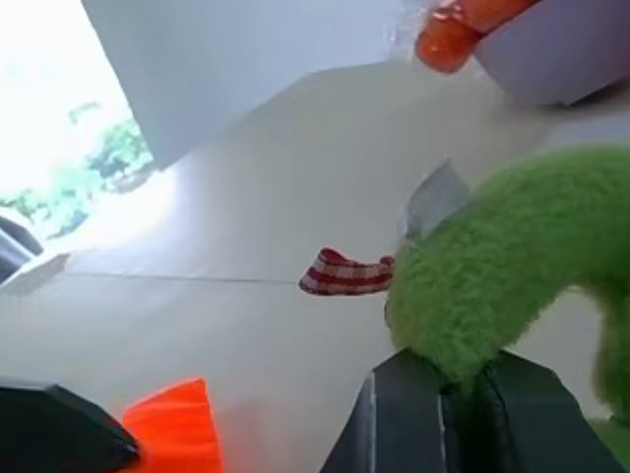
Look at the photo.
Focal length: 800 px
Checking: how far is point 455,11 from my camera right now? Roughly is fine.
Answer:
roughly 49 centimetres
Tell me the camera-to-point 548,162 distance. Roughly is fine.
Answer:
roughly 10 centimetres
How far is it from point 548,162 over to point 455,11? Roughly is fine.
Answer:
roughly 42 centimetres
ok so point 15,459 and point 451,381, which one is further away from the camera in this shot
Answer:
point 15,459
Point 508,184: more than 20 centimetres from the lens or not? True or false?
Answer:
false
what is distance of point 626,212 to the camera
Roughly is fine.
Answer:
roughly 10 centimetres
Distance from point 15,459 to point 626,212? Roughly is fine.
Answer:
roughly 18 centimetres
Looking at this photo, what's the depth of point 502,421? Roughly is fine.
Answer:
roughly 7 centimetres
